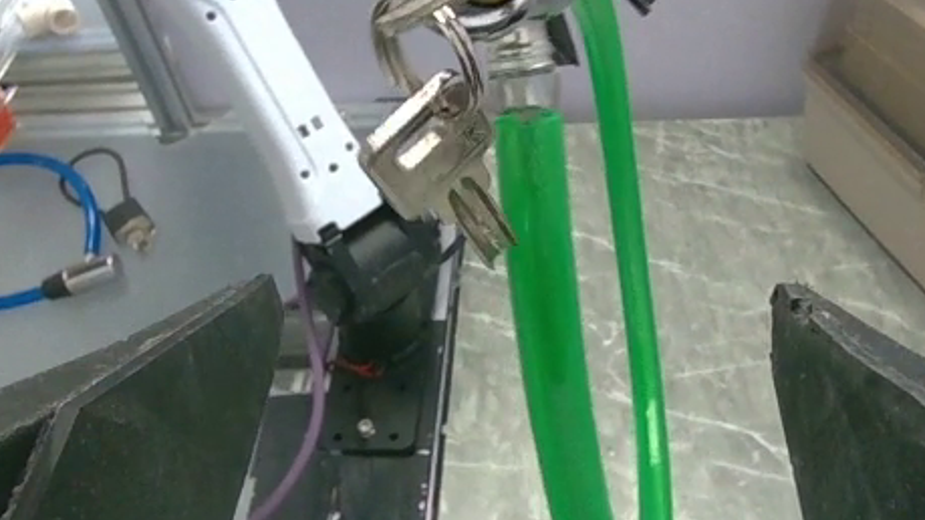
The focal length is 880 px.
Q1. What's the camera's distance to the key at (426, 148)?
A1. The camera is 0.126 metres from the key at (426, 148).

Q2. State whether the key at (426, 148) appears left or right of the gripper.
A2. Left.

